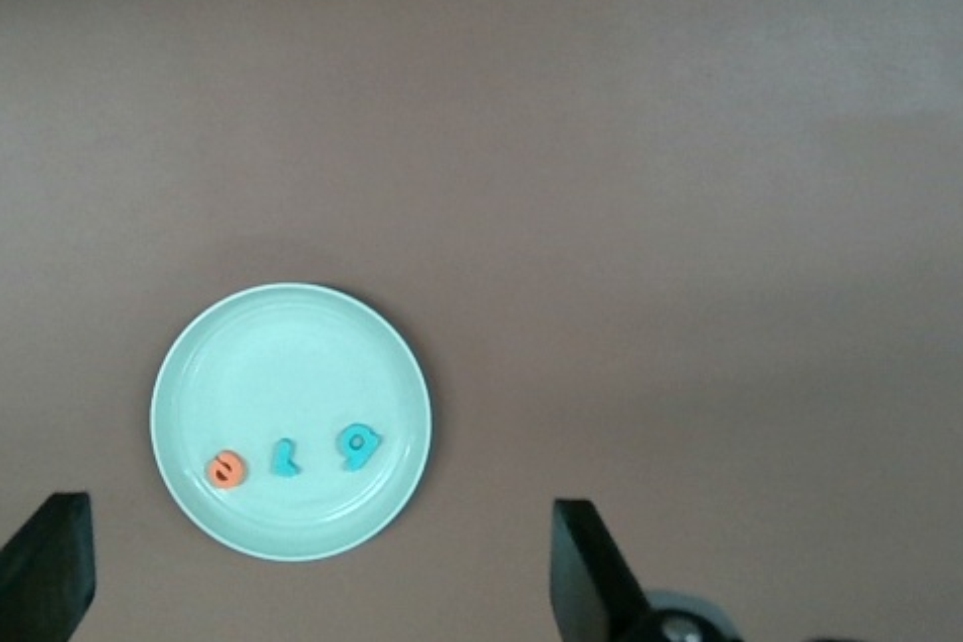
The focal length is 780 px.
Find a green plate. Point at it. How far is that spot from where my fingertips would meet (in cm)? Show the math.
Where the fingertips would meet: at (329, 515), depth ~ 16.4 cm
Green plate: at (285, 348), depth ~ 57.0 cm
Forward = object depth - fingertip depth = 57.0 - 16.4 = 40.6 cm
Right of the fingertips ~ -5.8 cm
Down from the fingertips ~ 2.5 cm
Straight-line distance = sqrt(forward**2 + right**2 + down**2) = sqrt(40.6**2 + (-5.8)**2 + 2.5**2) = 41.1 cm
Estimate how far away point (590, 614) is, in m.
0.119
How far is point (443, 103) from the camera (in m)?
0.566
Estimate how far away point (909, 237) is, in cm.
55.9
